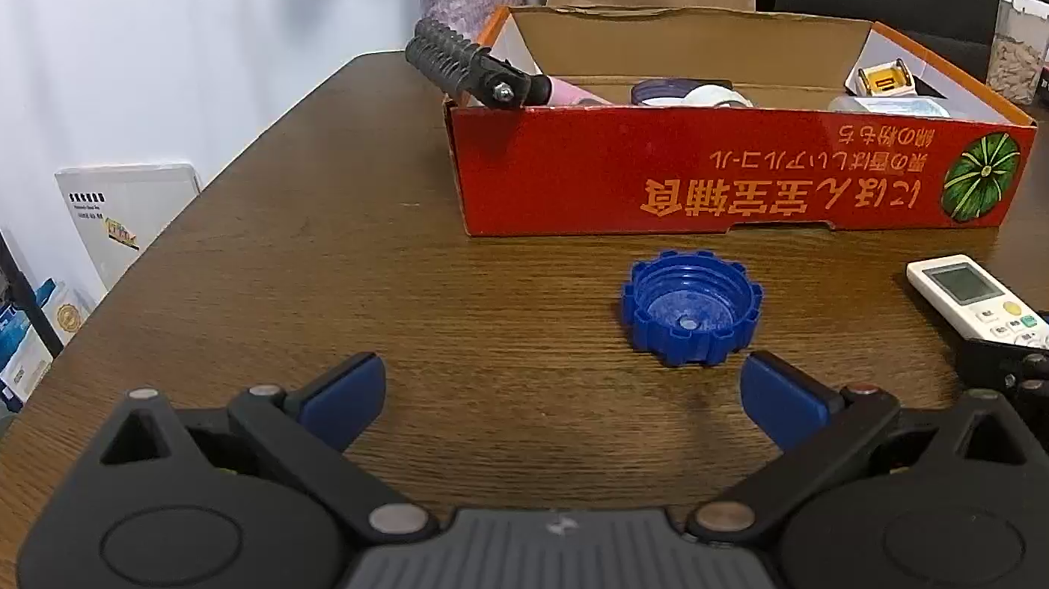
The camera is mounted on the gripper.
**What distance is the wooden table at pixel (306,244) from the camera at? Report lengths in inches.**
10.8 in from the camera.

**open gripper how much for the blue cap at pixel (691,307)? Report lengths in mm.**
Best guess: 53 mm.

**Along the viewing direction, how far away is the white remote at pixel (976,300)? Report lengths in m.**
Its depth is about 0.196 m.

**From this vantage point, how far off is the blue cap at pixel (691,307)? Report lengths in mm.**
That's 215 mm.

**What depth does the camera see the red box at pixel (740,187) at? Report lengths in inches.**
10.0 in, roughly.

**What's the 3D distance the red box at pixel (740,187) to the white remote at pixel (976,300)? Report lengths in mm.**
About 125 mm apart.

